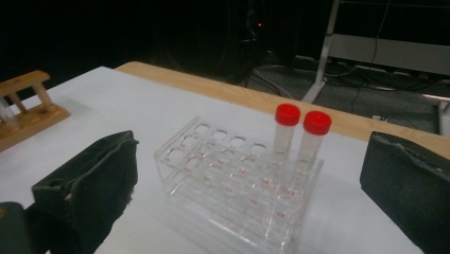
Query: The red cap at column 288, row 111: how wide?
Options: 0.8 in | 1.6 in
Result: 0.8 in
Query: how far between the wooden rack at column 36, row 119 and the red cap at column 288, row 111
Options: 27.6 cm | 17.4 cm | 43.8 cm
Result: 43.8 cm
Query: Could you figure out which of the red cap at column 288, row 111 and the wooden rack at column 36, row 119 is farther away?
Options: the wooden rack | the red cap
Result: the wooden rack
